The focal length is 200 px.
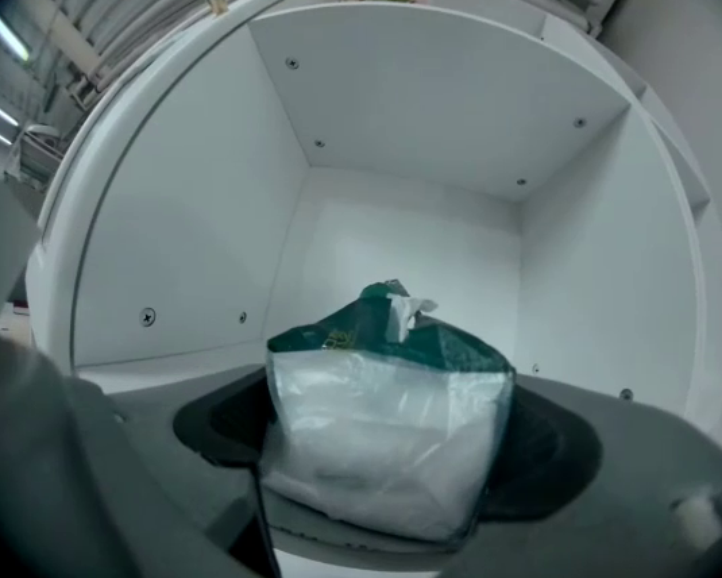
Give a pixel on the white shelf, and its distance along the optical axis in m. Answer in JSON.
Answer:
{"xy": [402, 124], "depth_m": 0.213}

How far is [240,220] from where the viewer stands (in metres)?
0.20

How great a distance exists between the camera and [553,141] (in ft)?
0.50

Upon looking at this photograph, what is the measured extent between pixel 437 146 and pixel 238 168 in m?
0.26

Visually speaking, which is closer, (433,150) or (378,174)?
(433,150)

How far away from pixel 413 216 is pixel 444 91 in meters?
0.19

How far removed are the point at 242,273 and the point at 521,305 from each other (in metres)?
0.41

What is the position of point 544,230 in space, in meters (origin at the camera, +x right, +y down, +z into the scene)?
(0.274, -0.081, 0.227)

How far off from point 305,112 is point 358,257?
227mm

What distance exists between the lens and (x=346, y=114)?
21.2cm

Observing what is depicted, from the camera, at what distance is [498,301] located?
0.30 m

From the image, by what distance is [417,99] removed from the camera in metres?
0.17

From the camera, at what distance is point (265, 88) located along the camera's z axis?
0.503ft

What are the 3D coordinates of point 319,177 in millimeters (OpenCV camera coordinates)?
(-78, -196, 327)

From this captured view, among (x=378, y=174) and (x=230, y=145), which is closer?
(x=230, y=145)

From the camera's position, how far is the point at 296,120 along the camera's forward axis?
228 millimetres

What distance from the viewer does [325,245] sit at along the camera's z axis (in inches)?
12.65

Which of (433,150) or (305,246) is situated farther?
(305,246)
